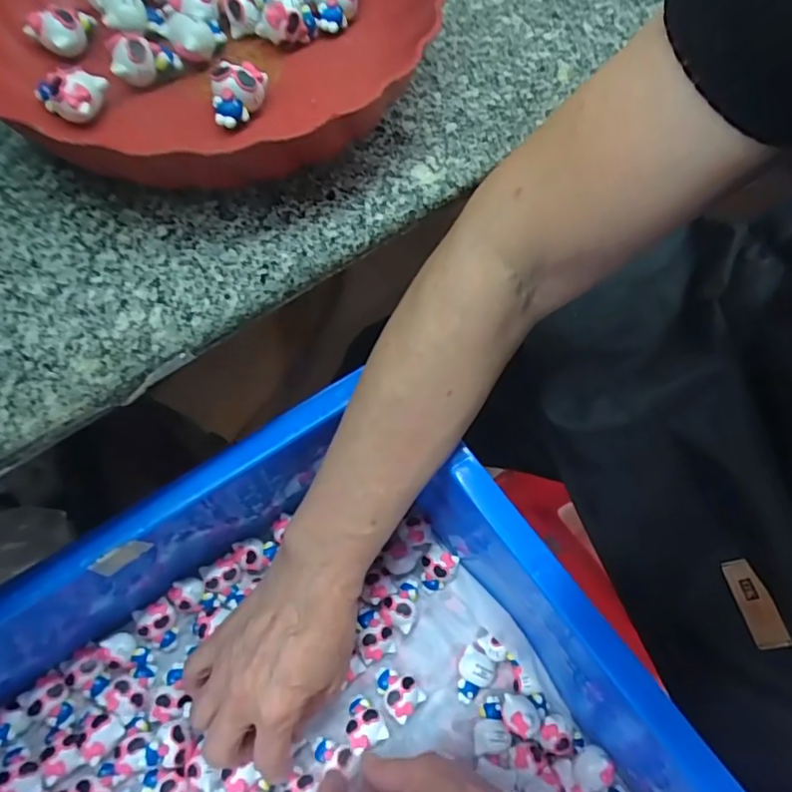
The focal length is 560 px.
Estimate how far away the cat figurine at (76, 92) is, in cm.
27.9
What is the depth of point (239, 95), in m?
0.278
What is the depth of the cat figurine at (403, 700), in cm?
38.0
